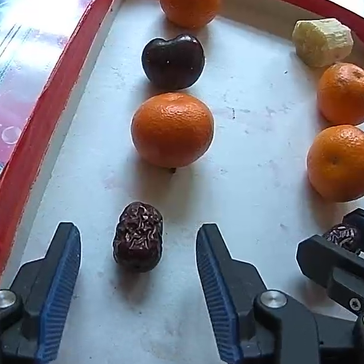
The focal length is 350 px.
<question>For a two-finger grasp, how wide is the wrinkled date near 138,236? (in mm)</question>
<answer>17</answer>
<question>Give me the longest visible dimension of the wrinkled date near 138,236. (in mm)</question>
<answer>26</answer>
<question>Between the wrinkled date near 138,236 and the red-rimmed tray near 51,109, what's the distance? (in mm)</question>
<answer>60</answer>
